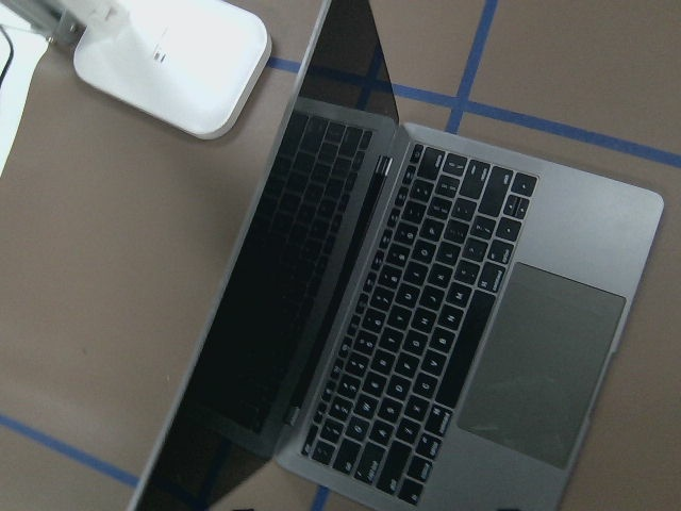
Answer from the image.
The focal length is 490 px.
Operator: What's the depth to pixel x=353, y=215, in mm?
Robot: Approximately 371 mm
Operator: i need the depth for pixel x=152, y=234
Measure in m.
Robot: Approximately 0.453 m
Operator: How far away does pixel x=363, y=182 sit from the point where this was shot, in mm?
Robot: Approximately 369 mm
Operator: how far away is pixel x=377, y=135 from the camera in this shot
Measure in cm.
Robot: Approximately 37.4 cm
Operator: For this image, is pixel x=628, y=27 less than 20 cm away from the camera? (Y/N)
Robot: N
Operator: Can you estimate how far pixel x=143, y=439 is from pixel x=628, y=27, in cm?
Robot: Approximately 54.6 cm
